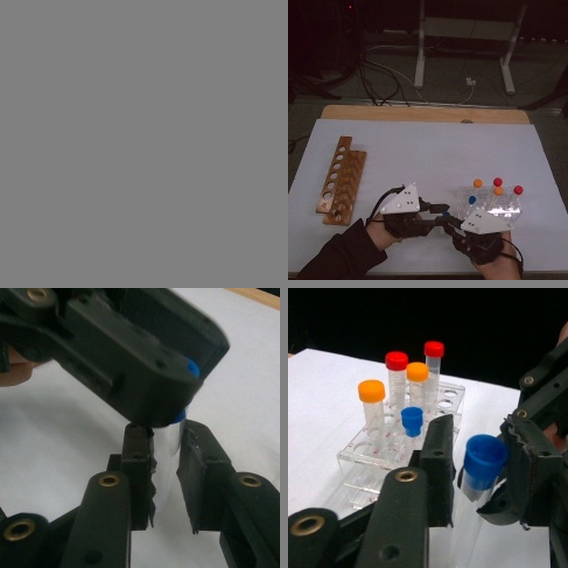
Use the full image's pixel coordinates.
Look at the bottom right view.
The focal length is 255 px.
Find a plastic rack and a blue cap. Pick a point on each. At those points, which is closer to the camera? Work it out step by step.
Plastic rack: at (401, 457), depth ≈ 21.7 cm
Blue cap: at (484, 456), depth ≈ 10.6 cm
Comparison: 10.6 < 21.7
Closer: blue cap
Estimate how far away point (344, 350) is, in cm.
112.2
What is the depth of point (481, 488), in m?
0.104
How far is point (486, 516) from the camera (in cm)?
11.3
